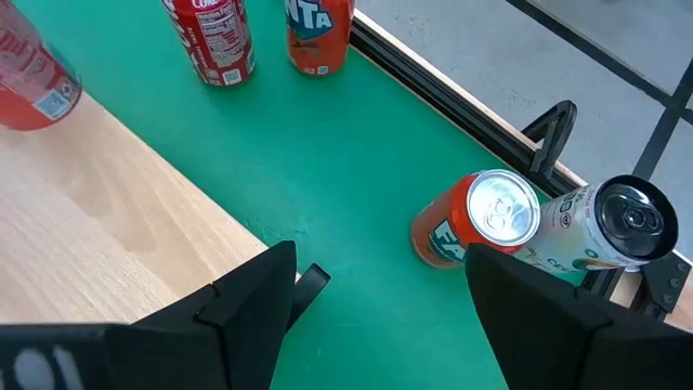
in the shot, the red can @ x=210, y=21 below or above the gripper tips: Above
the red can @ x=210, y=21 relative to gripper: Left by 5 inches, up by 4 inches, forward by 9 inches
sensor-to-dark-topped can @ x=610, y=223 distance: 8 inches
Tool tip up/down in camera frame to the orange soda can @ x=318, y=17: Up
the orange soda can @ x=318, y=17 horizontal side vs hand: Left
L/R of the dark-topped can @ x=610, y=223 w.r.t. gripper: Right
